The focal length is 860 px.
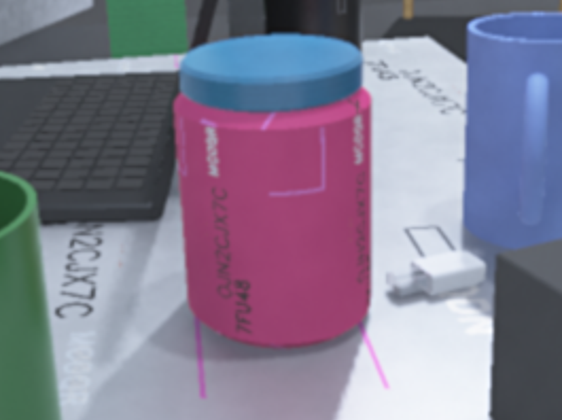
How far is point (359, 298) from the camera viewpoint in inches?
15.58

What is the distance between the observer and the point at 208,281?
384 millimetres

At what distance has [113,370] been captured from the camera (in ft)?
1.229

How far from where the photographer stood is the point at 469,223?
496 mm

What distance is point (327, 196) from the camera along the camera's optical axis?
36.3 centimetres

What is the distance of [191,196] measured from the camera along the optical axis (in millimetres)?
376

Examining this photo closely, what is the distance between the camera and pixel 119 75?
30.64 inches

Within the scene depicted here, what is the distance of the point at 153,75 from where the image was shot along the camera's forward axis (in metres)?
0.774

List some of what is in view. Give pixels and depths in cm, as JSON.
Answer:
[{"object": "laptop", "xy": [75, 126], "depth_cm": 64.0}, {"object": "plug", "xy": [437, 274], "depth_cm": 43.0}]

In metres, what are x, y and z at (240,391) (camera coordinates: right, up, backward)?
(-0.017, -0.073, -0.363)
